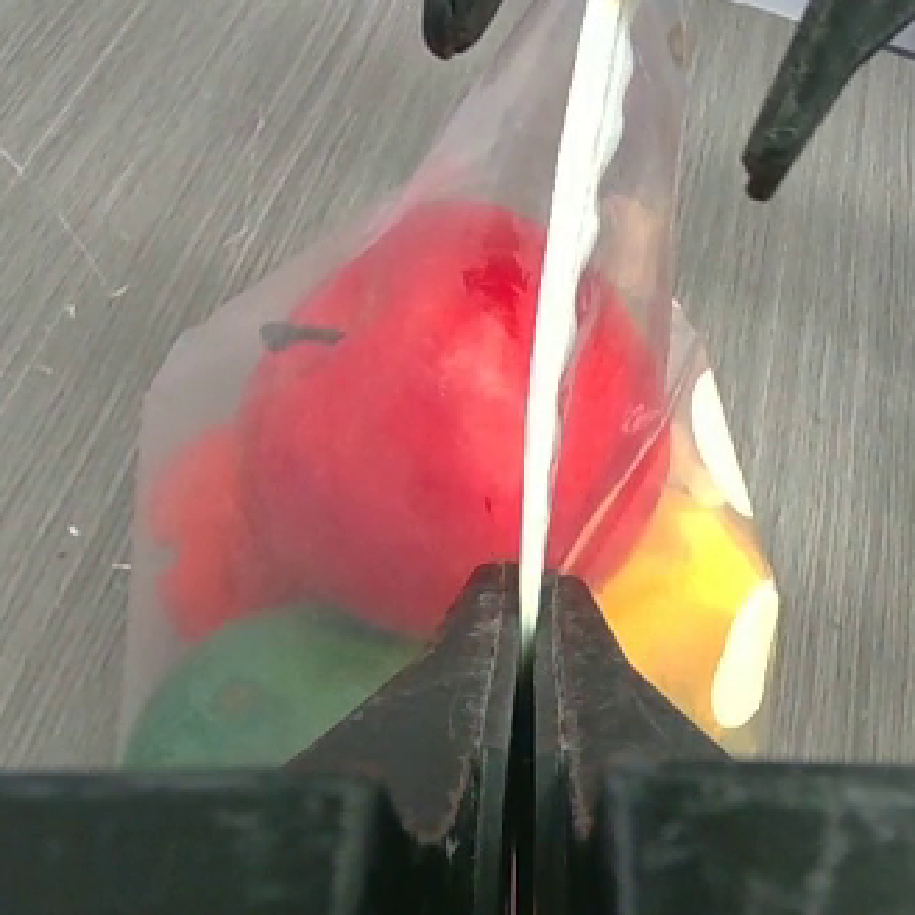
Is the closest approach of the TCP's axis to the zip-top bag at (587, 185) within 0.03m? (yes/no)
No
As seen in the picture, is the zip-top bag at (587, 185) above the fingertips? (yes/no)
Yes
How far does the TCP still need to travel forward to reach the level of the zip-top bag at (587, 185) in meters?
0.021
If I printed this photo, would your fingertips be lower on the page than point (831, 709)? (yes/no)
No
